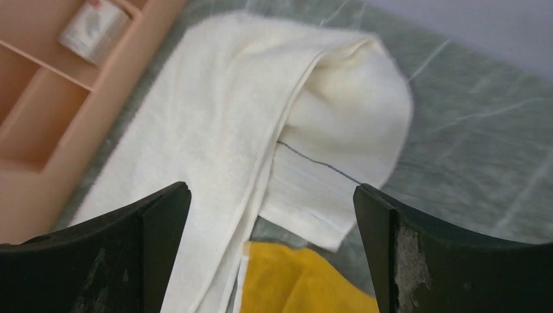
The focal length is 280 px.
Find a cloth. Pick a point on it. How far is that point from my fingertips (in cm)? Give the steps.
Where the fingertips would meet: pixel (270, 190), depth ≈ 14.9 cm
Cloth: pixel (259, 75), depth ≈ 23.3 cm
Ahead = object depth - fingertip depth = 23.3 - 14.9 = 8.4 cm
Right of the fingertips ≈ -1.2 cm
Down from the fingertips ≈ -8.4 cm
Total distance = √(ahead² + right² + down²) = √(8.4² + (-1.2)² + (-8.4)²) = 11.9 cm
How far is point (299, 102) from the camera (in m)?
0.24
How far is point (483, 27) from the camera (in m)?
0.28
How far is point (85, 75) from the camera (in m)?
0.24
